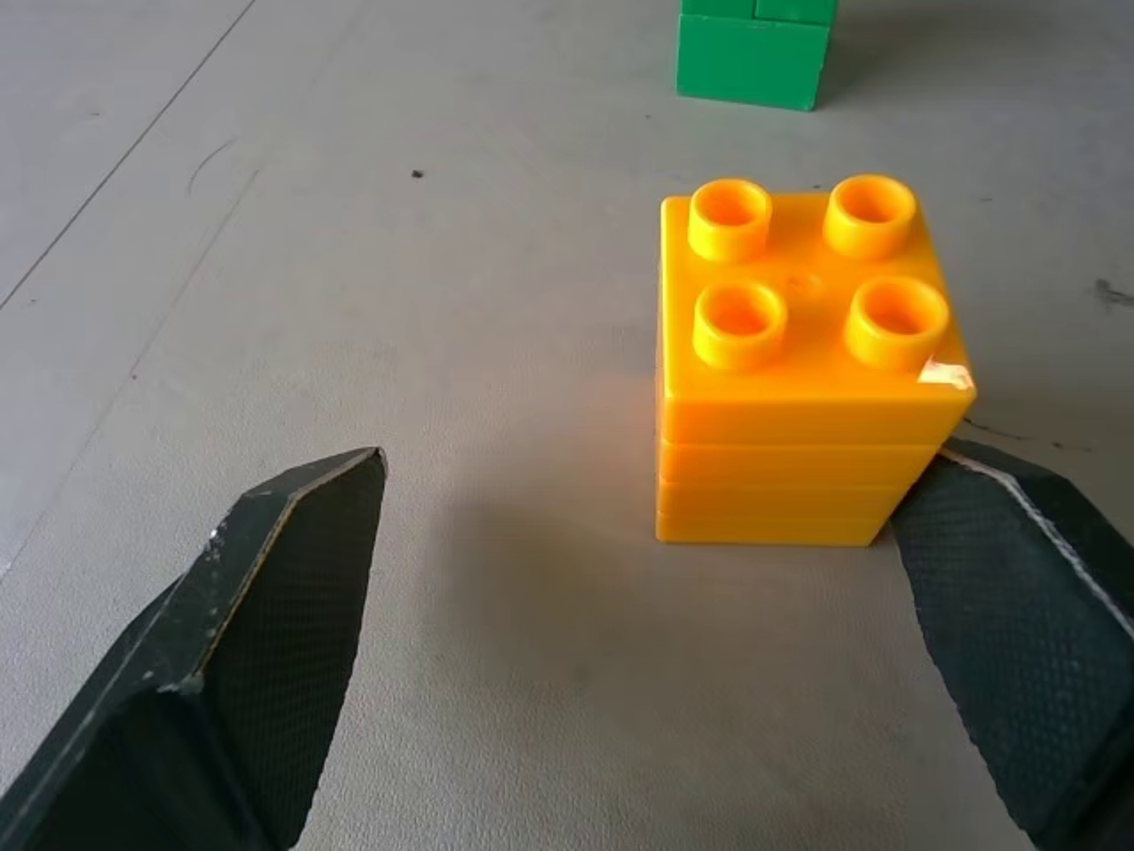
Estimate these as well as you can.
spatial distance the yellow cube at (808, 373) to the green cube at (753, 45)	0.101 meters
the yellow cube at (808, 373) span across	0.031 meters
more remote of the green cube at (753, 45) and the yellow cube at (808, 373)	The green cube
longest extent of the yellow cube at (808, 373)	0.046 meters
